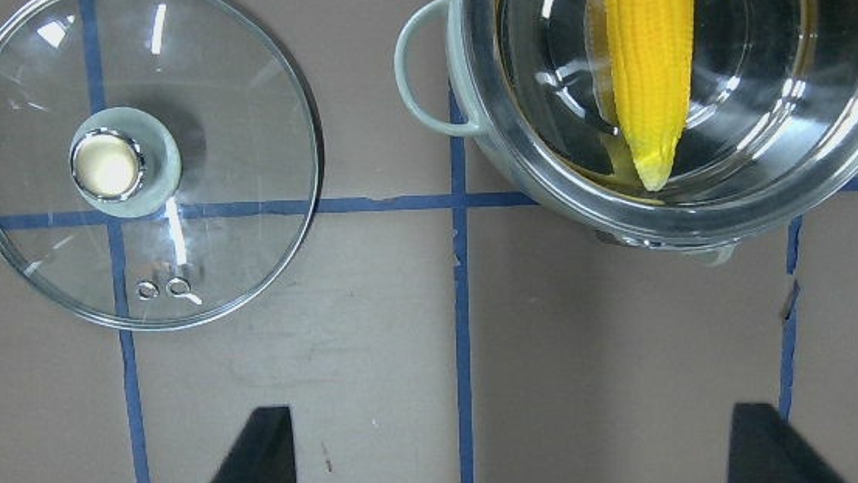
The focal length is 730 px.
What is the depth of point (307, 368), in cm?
52.4
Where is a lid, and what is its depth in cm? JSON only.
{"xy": [140, 134], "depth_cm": 44.8}
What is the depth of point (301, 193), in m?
0.501
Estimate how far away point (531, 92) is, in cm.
44.8
